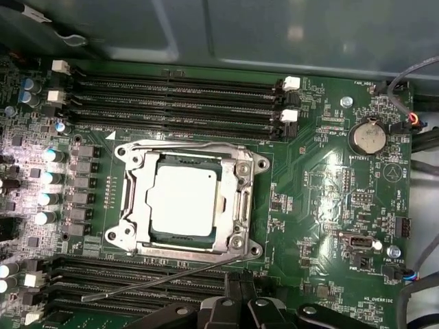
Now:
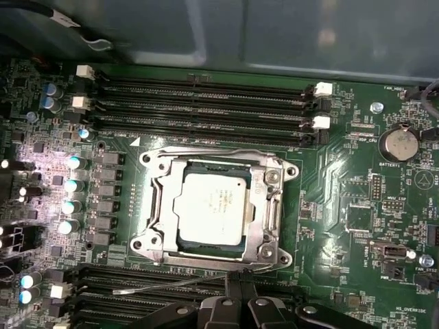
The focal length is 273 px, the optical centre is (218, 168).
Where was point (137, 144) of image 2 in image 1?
[113, 137]
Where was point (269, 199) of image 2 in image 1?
[239, 191]
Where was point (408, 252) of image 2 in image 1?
[374, 243]
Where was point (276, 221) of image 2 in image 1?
[247, 212]
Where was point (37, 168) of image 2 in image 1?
[15, 161]
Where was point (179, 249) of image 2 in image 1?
[151, 240]
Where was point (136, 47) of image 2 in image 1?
[110, 43]
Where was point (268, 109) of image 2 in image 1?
[240, 103]
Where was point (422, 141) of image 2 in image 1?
[390, 135]
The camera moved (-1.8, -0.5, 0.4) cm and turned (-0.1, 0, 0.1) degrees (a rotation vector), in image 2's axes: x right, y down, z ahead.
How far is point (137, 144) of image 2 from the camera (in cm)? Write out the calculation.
Same point in image 1: (113, 137)
Lens distortion: small
Corrected for the turn = (113, 137) rotated by (0.1, 0, -0.1) degrees = (113, 137)
Shift in x = 113 − 137 = -24 px
Pixels from centre = 113 − 218 = -105 px
Depth = (focal length × move right − pixels from centre × move ahead) ÷ shift = (273 × (-1.8) − (-105) × 0.4) ÷ (-24) = (-491.4 − (-42)) ÷ (-24) = -449.4 ÷ (-24) = 18.7 cm
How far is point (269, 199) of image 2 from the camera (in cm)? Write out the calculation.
Same point in image 1: (239, 191)
Lens distortion: small
Corrected for the turn = (239, 191) rotated by (0.1, 0, -0.1) degrees = (239, 190)
Shift in x = 239 − 269 = -30 px
Pixels from centre = 239 − 218 = 21 px
Depth = (focal length × move right − pixels from centre × move ahead) ÷ shift = (273 × (-1.8) − 21 × 0.4) ÷ (-30) = (-491.4 − 8.4) ÷ (-30) = -499.8 ÷ (-30) = 16.7 cm
